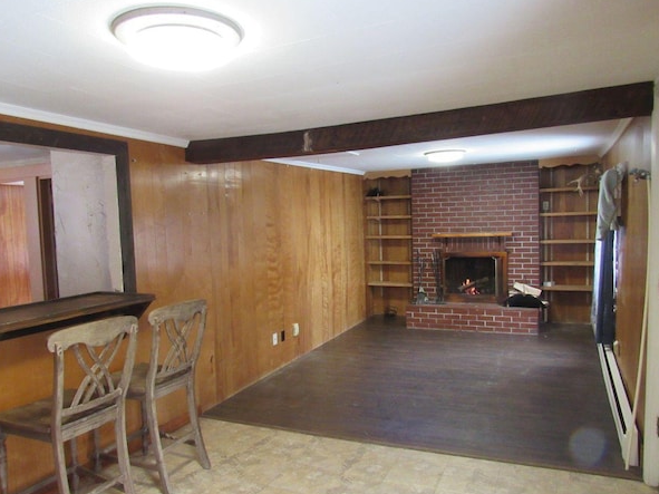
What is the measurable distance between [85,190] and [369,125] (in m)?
1.94

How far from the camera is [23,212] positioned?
4860 millimetres

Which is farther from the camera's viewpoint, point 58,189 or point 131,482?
point 58,189

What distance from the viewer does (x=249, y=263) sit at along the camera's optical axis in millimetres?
4453

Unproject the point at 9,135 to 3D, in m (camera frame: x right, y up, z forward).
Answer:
(-1.67, 0.58, 2.51)

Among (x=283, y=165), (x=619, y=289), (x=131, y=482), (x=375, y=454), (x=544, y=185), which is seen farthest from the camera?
(x=544, y=185)

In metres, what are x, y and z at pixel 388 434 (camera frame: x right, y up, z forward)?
(0.41, -1.29, 3.31)

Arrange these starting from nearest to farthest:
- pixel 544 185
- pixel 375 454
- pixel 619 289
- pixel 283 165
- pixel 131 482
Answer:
pixel 131 482 < pixel 375 454 < pixel 619 289 < pixel 283 165 < pixel 544 185

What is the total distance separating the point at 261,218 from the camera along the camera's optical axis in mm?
4657

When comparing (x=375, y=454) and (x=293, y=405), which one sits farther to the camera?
(x=293, y=405)

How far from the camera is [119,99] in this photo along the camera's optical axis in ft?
8.04

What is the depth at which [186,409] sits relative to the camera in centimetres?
370

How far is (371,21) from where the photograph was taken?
157 cm

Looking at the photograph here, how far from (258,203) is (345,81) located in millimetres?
2517

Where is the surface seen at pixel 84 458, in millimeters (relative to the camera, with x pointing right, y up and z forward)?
(-1487, -1284, 2901)

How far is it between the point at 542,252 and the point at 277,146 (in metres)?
4.50

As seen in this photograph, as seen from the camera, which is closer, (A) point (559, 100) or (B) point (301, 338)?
(A) point (559, 100)

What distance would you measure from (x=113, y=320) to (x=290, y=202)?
3073mm

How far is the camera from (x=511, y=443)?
10.2ft

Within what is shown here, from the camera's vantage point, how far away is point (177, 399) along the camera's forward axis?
3.62 meters

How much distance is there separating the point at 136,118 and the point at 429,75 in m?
1.76

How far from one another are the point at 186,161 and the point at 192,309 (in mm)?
1401

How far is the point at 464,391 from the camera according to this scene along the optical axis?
4050mm
